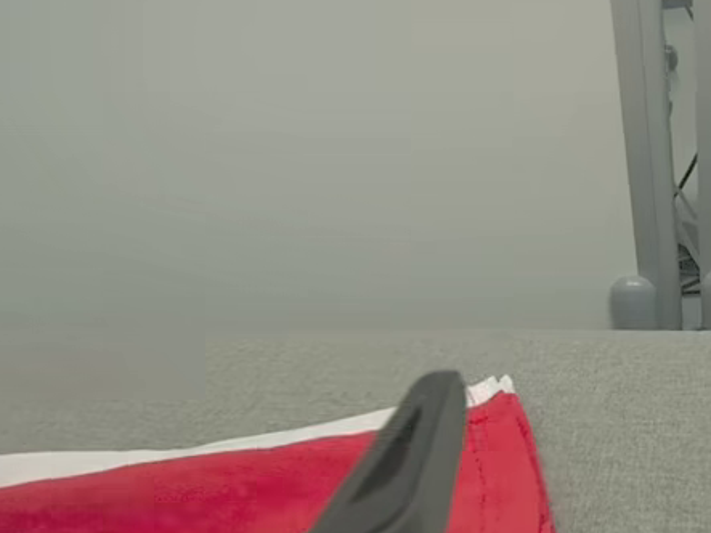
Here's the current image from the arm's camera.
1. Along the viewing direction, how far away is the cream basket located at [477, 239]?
I don't see any cream basket in this image.
